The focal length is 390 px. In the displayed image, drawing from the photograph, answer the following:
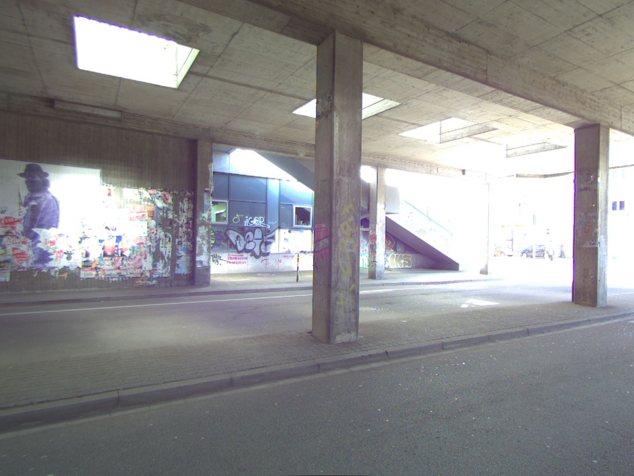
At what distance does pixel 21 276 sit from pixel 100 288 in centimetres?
185

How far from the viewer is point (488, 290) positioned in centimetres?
1176

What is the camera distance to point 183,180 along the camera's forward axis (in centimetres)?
1233

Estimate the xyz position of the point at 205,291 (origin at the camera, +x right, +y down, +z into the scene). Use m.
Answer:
(-3.21, 1.49, 11.39)

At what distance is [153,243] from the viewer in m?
11.9

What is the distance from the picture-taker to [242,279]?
14.0 m

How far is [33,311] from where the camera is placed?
8.02m

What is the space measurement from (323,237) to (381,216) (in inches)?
431

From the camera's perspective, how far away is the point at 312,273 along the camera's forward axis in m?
5.55

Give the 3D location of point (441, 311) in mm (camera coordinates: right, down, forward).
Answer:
(2434, 1376, 7553)

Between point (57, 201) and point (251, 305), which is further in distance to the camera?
point (57, 201)

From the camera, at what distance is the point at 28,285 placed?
10460 mm

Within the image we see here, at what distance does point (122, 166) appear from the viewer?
11.5 metres

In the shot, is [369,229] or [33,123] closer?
[33,123]

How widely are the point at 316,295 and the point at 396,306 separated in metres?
3.85

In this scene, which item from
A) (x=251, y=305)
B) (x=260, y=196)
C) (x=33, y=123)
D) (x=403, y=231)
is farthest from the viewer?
(x=403, y=231)

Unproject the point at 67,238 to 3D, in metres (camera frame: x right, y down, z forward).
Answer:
(-6.80, 0.03, 10.89)

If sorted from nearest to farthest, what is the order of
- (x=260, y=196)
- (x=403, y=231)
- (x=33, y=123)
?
(x=33, y=123) → (x=260, y=196) → (x=403, y=231)

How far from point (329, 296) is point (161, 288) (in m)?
7.45

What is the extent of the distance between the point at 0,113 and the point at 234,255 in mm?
8793

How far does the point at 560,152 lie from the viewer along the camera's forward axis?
1459 centimetres

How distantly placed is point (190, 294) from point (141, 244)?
7.76 feet

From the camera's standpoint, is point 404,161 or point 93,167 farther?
point 404,161
